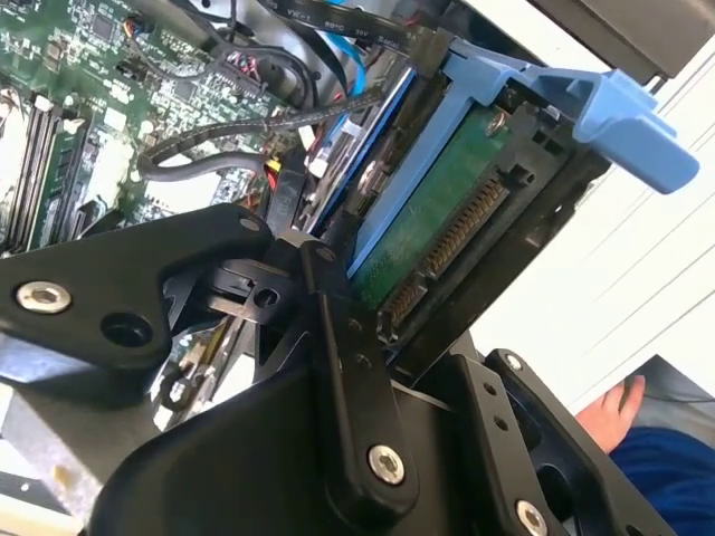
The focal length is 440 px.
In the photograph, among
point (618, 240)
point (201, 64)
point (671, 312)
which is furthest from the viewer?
point (671, 312)

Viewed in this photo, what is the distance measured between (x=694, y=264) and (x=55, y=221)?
517 mm

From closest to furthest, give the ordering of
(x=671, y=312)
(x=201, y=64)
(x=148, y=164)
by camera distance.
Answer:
(x=148, y=164) < (x=201, y=64) < (x=671, y=312)

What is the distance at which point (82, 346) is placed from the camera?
0.062 m

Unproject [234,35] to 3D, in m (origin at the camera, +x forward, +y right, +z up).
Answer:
(0.273, -0.076, 0.144)

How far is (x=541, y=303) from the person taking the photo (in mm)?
396

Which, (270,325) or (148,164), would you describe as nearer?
(270,325)

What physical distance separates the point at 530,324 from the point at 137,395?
15.52 inches

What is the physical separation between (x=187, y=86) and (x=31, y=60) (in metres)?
0.105

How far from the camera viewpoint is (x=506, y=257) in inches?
3.82

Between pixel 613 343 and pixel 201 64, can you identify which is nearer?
pixel 201 64

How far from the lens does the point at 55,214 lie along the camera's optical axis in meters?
0.336

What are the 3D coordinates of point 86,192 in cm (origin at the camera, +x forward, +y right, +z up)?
(33.9, -20.8, 5.7)

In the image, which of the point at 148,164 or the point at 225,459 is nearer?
the point at 225,459

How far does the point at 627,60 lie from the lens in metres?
0.143

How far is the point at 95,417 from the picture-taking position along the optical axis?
65 mm

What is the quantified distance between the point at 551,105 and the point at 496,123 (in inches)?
0.45

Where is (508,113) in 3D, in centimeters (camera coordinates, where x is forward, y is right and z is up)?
(9.8, 3.4, 3.4)

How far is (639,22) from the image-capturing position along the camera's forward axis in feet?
0.453

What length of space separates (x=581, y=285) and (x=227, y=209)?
0.356 metres

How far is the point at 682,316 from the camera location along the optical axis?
394 mm

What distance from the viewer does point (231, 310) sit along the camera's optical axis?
0.348 ft
